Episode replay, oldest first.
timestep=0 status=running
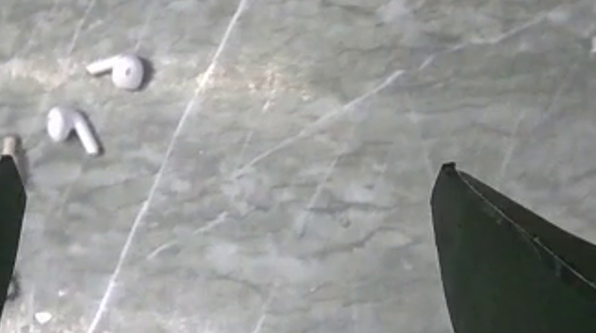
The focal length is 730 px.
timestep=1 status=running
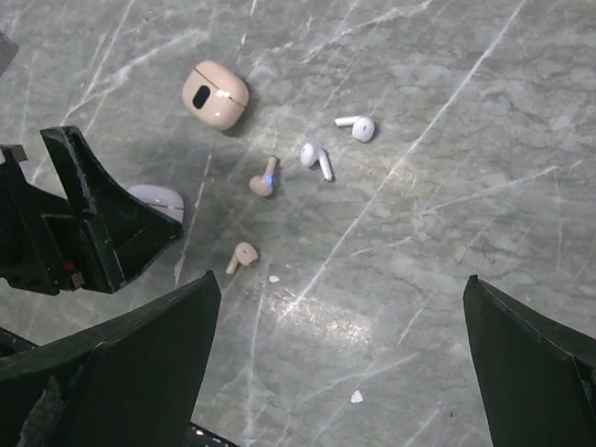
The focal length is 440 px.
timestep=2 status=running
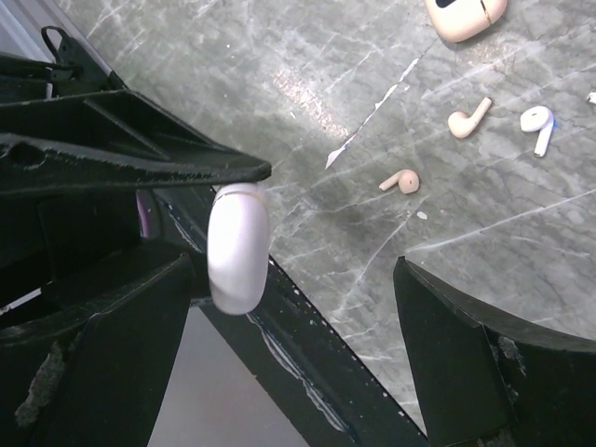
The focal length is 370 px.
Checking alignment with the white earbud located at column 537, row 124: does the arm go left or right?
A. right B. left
A. right
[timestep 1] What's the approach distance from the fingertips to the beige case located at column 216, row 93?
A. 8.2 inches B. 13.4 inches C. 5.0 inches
A. 8.2 inches
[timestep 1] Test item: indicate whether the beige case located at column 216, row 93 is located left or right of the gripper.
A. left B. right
A. left
